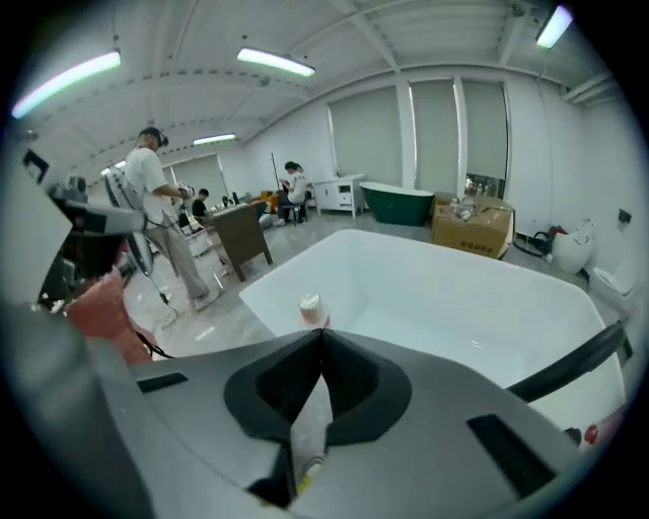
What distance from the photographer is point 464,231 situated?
4.255 ft

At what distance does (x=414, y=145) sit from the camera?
7.474 feet

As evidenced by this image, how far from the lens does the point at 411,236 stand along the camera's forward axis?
7.133 ft

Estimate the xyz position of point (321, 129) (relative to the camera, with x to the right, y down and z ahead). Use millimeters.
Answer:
(-89, -3224, 3171)

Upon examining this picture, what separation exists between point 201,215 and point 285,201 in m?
1.94

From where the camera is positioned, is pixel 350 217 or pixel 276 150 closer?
pixel 350 217

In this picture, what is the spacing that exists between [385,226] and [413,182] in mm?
1158

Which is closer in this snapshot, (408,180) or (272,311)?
(272,311)

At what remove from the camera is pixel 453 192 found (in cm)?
230.0

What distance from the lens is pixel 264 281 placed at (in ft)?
2.18

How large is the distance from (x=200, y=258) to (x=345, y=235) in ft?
9.91

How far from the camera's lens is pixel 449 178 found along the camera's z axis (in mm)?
2234

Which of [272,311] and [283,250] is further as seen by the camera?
[283,250]

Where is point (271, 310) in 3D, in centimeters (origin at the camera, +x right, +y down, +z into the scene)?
(-20.0, 19.4, 53.2)

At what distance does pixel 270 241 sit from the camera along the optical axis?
2.79m

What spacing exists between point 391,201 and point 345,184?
3.674ft

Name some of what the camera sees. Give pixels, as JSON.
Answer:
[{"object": "bottle", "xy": [311, 306]}]

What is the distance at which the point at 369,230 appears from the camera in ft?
8.41
